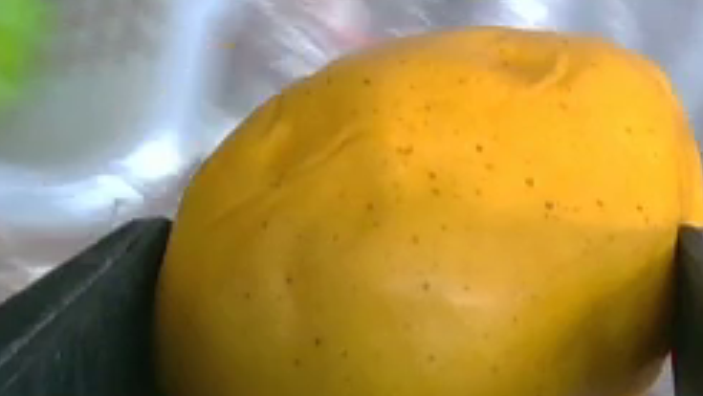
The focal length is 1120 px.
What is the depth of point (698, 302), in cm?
12.3
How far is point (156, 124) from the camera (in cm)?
27.9
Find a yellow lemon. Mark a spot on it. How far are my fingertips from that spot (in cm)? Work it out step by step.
Where the fingertips would meet: pixel (421, 243), depth ≈ 14.8 cm
Yellow lemon: pixel (440, 225), depth ≈ 11.6 cm
Forward = object depth - fingertip depth = 11.6 - 14.8 = -3.2 cm
Right of the fingertips ≈ 0.4 cm
Down from the fingertips ≈ -0.7 cm
Total distance = √(forward² + right² + down²) = √((-3.2)² + 0.4² + (-0.7)²) = 3.3 cm
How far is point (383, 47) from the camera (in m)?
0.137
